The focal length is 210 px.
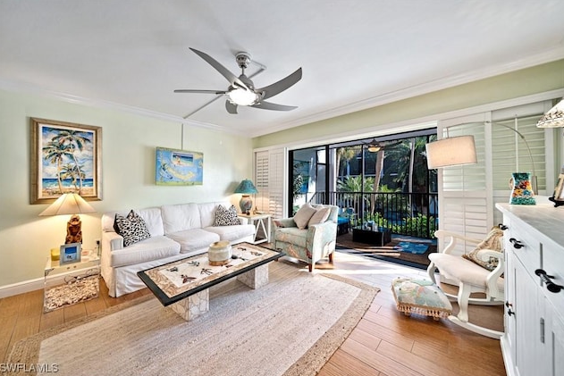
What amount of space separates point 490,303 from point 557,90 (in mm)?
2161

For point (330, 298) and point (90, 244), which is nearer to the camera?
point (330, 298)

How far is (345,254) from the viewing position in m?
3.72

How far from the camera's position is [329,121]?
3.77m

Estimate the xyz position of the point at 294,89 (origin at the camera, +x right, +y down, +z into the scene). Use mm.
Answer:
(169, -1311, 2792)

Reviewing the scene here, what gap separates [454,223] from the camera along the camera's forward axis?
2.54 meters

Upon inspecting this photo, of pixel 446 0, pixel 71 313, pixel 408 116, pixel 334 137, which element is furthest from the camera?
pixel 334 137

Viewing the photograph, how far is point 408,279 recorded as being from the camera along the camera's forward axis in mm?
2252

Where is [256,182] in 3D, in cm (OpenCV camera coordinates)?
(-60, -13, 506)

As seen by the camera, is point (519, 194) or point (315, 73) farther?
point (315, 73)

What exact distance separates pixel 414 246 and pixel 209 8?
4.57 m

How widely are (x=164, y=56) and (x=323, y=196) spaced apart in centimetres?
419

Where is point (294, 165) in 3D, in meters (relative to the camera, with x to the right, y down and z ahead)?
(0.29, -0.51, 4.78)

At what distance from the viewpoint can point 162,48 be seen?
1.94m

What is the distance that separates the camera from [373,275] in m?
2.86

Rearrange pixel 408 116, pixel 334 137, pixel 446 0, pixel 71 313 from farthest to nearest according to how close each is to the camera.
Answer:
pixel 334 137 → pixel 408 116 → pixel 71 313 → pixel 446 0

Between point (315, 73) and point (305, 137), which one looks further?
point (305, 137)

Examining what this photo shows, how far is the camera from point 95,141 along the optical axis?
302 centimetres

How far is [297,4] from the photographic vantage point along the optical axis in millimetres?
1466

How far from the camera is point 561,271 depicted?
0.63 metres

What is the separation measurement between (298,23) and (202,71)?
1.22m

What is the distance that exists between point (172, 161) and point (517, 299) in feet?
14.3

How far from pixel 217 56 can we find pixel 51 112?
2.50 meters
